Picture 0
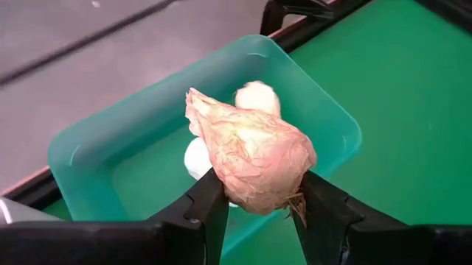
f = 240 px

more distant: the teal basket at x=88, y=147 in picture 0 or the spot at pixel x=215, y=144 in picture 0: The teal basket at x=88, y=147 in picture 0
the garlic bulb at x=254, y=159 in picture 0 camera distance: 84 millimetres
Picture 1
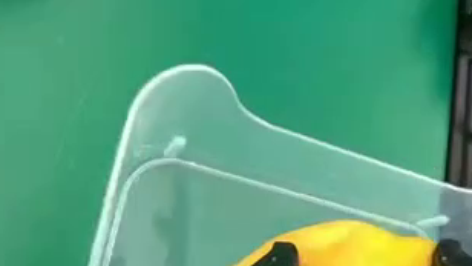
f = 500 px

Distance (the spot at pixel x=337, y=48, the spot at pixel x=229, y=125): 87 millimetres
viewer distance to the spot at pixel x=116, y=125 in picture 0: 189 millimetres
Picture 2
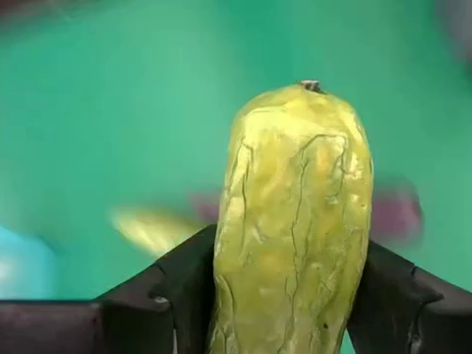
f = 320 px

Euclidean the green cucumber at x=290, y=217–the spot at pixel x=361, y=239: 18 millimetres
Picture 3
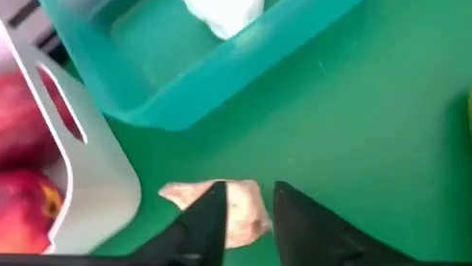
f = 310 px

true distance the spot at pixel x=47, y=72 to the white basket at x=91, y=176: 72 millimetres
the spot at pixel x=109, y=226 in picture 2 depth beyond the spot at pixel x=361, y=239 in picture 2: 216 millimetres
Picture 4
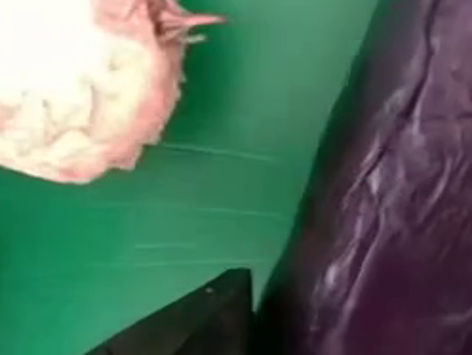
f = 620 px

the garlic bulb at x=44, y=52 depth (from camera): 96 millimetres
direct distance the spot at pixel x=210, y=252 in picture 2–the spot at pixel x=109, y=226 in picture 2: 236 millimetres
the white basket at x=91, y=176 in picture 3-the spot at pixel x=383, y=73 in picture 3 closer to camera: The white basket at x=91, y=176 in picture 3
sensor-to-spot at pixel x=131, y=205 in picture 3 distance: 194 millimetres
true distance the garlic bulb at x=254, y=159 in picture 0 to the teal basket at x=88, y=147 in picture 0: 156 millimetres
